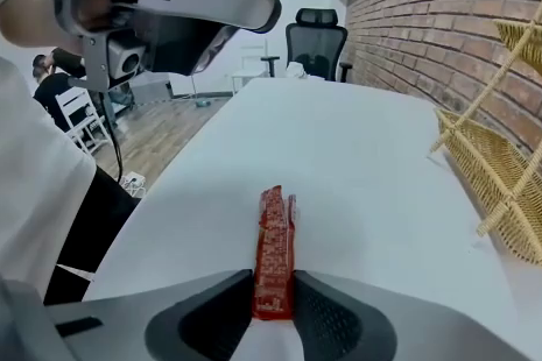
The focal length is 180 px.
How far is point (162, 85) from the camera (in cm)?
232.3
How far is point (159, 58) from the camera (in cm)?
11.2
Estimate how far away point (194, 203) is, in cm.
15.7
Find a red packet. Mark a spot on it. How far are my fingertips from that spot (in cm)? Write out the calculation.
Where the fingertips would meet: at (263, 268), depth ~ 10.7 cm
Red packet: at (274, 252), depth ~ 11.0 cm
Forward = object depth - fingertip depth = 11.0 - 10.7 = 0.3 cm
Right of the fingertips ~ 0.7 cm
Down from the fingertips ~ -1.0 cm
Total distance = sqrt(forward**2 + right**2 + down**2) = sqrt(0.3**2 + 0.7**2 + (-1.0)**2) = 1.3 cm
